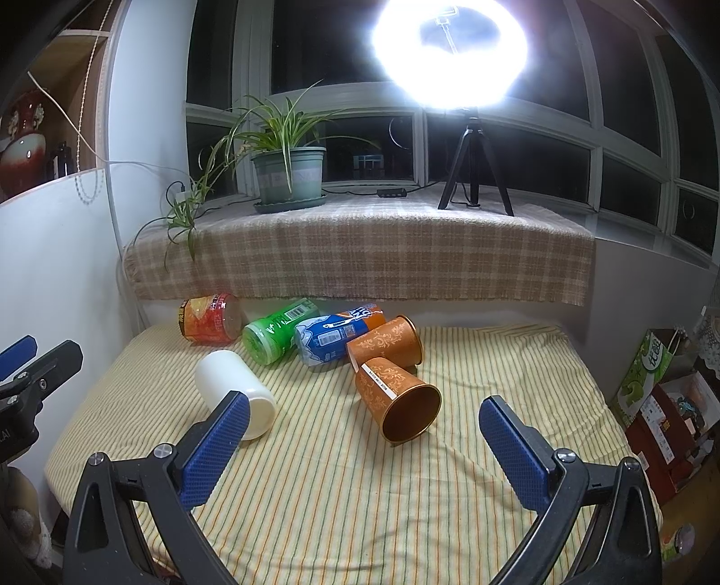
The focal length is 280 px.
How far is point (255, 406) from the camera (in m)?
0.267
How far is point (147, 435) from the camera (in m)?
0.267
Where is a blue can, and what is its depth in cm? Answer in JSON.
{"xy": [321, 338], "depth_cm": 37.0}
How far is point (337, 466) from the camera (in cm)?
25.7
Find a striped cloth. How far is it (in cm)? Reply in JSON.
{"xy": [316, 500], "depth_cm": 22.2}
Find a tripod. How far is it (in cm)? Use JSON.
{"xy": [473, 137], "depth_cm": 38.8}
